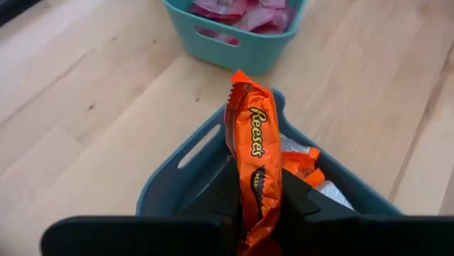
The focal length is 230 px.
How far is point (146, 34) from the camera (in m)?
0.298
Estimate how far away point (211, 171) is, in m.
0.228
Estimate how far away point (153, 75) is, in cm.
27.5
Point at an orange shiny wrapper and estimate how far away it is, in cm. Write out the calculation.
Pixel: (252, 139)
Opposite edges: (237, 164), (280, 161)
Apparent size = √((280 - 237)² + (164 - 161)²) = 43 px
Real size ≈ 1.5 cm
Depth = focal length · real size / apparent size = 230 · 1.5 / 43 = 8.0 cm
